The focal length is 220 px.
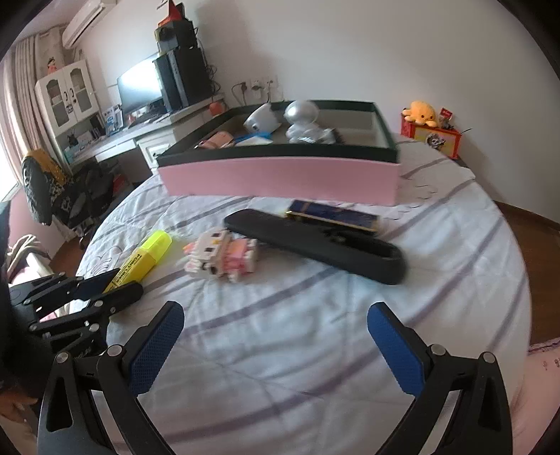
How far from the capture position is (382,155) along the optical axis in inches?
6.50

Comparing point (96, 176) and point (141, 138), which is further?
point (96, 176)

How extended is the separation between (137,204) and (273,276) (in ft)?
0.768

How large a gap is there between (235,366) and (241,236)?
98 mm

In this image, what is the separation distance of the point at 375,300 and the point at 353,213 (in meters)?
0.073

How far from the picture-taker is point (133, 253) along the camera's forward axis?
0.168m

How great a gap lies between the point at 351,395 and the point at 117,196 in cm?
247.7

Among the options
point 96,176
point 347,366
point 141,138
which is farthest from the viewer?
point 96,176

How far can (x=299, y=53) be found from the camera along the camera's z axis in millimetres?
929

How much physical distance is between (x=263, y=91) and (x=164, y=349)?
1.363 m

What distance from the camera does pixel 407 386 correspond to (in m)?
0.056

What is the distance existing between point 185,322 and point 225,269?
0.156 feet

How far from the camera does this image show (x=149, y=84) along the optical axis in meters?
1.050

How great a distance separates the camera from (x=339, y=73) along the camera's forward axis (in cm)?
96.0

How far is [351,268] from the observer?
130 millimetres

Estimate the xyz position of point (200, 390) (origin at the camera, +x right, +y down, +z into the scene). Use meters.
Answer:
(-0.045, 0.092, 0.094)

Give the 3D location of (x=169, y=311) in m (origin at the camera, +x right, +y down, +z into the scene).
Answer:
(-0.051, 0.038, 0.087)

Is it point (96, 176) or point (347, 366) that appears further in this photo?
point (96, 176)

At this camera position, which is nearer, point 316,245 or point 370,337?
point 370,337

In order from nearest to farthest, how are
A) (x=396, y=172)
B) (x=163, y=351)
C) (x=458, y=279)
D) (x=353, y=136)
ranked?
(x=163, y=351) < (x=458, y=279) < (x=396, y=172) < (x=353, y=136)

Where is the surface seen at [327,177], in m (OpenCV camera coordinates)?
(0.043, -0.046, 0.194)

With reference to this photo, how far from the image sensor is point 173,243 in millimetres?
194

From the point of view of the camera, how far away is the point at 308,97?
3.627 ft
